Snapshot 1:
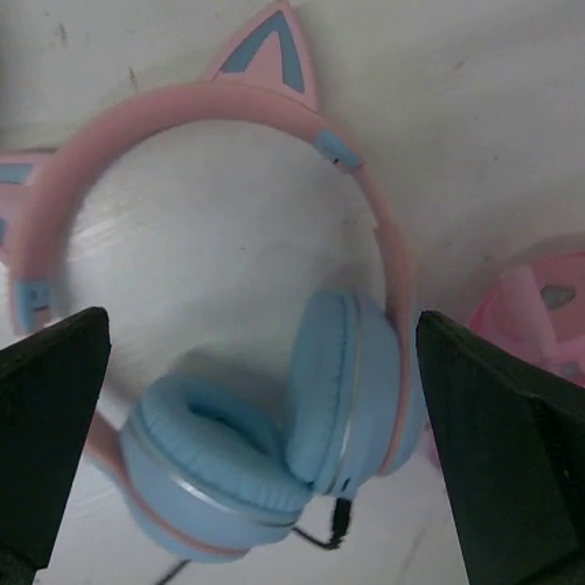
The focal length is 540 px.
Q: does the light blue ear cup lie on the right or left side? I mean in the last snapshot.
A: left
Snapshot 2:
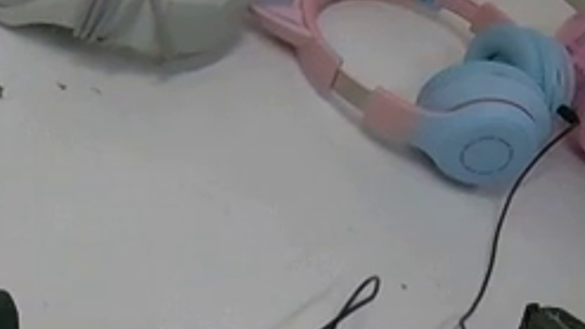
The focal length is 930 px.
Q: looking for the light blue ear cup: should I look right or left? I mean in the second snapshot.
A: right
